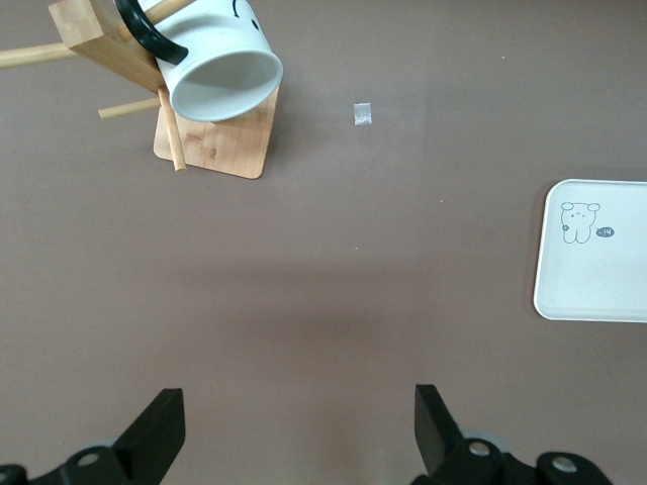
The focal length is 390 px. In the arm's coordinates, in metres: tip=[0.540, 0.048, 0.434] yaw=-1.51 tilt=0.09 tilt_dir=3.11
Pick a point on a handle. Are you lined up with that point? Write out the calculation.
Handle: pixel (163, 47)
Going straight down, the gripper lands at: (322, 236)
Error right in the image ~ -0.094 m
Error up in the image ~ 0.176 m
Image right, in the arm's axes = (cos(yaw), sin(yaw)) = (cos(-1.51), sin(-1.51)) = (0.061, -0.998)
Image up, in the arm's axes = (-sin(yaw), cos(yaw)) = (0.998, 0.061)
Move = error right * image right + error up * image up = -0.094 * (0.061, -0.998) + 0.176 * (0.998, 0.061) = (0.170, 0.105) m
Target = tip + move = (0.540, 0.048) + (0.170, 0.105) = (0.710, 0.153) m
Distance to move = sqrt(0.170**2 + 0.105**2) = 0.200 m
Lined up (within 0.02 m)? 0.200 >= 0.02, so no
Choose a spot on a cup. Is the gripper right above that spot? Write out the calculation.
Cup: pixel (209, 45)
Going straight down, the gripper lands at: (322, 236)
Error right in the image ~ -0.068 m
Error up in the image ~ 0.182 m
Image right, in the arm's axes = (cos(yaw), sin(yaw)) = (cos(-1.51), sin(-1.51)) = (0.061, -0.998)
Image up, in the arm's axes = (-sin(yaw), cos(yaw)) = (0.998, 0.061)
Move = error right * image right + error up * image up = -0.068 * (0.061, -0.998) + 0.182 * (0.998, 0.061) = (0.177, 0.079) m
Target = tip + move = (0.540, 0.048) + (0.177, 0.079) = (0.717, 0.127) m
Distance to move = sqrt(0.177**2 + 0.079**2) = 0.194 m
Lined up (within 0.02 m)? 0.194 >= 0.02, so no
